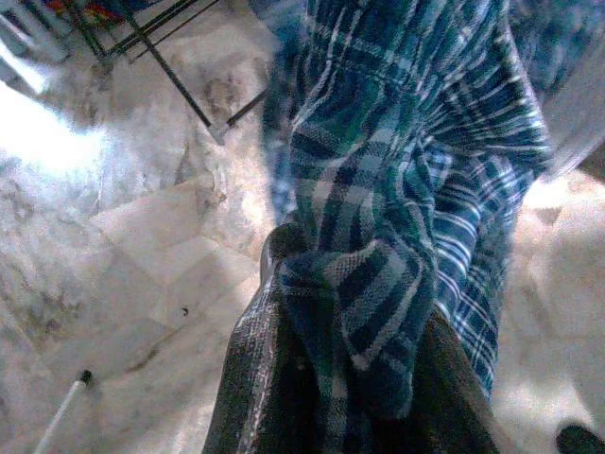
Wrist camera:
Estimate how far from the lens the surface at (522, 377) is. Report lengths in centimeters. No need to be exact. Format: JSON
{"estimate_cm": 67}
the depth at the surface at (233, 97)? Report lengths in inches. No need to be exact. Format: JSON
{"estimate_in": 49}
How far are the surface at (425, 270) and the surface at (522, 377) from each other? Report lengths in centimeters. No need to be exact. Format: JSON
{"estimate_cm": 76}
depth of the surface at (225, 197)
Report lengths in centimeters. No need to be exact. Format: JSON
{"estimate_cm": 102}
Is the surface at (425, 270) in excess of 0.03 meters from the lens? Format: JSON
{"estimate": true}
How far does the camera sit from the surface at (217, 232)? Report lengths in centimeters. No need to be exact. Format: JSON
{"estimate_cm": 97}
